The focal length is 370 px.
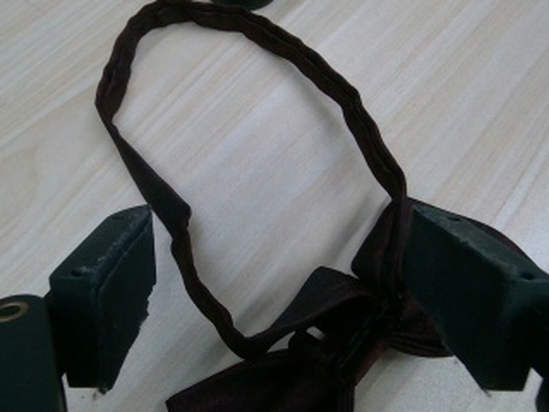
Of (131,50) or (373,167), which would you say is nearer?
(373,167)

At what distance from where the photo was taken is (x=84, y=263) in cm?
6.3

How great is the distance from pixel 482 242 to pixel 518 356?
0.070 feet

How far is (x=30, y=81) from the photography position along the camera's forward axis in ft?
0.568

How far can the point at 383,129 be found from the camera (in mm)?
160

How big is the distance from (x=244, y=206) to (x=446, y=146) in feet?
0.283

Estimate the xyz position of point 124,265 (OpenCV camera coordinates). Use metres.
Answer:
(-0.029, 0.011, 0.069)

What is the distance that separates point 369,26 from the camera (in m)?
0.182

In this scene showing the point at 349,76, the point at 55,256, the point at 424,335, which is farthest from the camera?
the point at 349,76

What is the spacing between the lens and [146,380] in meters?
0.124

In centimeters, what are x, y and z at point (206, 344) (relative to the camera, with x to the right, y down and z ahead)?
(-2.4, 4.8, 12.9)

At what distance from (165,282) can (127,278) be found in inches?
2.65

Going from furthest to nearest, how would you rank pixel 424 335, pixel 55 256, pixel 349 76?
pixel 349 76 → pixel 55 256 → pixel 424 335

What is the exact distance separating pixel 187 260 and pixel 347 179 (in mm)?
70

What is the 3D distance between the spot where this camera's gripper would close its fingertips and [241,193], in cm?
4.1

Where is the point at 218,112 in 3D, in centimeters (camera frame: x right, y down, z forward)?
(-2.5, -4.2, 16.5)

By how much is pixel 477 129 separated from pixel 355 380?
114mm

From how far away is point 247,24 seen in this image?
0.179 metres

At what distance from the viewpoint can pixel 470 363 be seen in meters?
0.077

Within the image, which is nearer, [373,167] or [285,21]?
[373,167]

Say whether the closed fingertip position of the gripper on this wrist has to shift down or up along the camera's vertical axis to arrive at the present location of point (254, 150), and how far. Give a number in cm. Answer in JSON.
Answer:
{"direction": "up", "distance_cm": 3.1}

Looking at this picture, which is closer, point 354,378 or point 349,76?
point 354,378

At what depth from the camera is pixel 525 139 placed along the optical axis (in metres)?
0.158

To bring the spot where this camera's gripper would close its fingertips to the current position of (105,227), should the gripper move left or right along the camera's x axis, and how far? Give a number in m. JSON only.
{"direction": "left", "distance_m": 0.037}

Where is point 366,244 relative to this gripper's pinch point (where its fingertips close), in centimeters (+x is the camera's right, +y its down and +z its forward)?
(2.7, 0.4, 0.2)

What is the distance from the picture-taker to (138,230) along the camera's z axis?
0.256ft

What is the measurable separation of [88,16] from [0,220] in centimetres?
11.6
